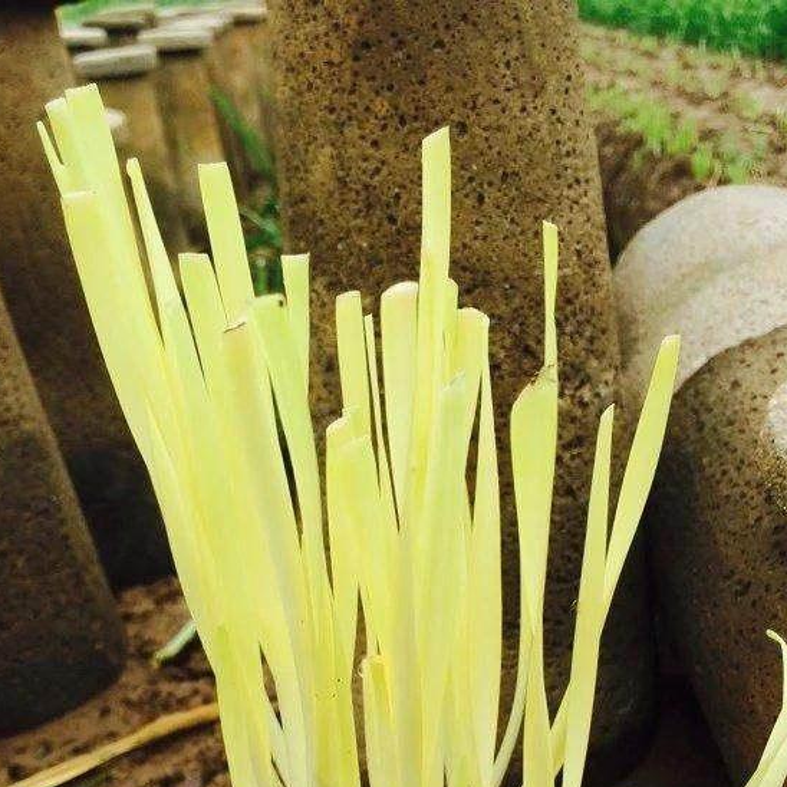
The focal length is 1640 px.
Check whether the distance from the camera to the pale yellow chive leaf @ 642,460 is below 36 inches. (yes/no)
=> yes
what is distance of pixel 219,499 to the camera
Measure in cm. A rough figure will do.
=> 51 centimeters
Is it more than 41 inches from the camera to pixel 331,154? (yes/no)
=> no
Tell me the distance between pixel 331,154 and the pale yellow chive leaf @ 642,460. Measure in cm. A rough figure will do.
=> 20 centimeters
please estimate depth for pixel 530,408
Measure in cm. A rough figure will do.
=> 48 centimeters
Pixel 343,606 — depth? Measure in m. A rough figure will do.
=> 0.53 meters
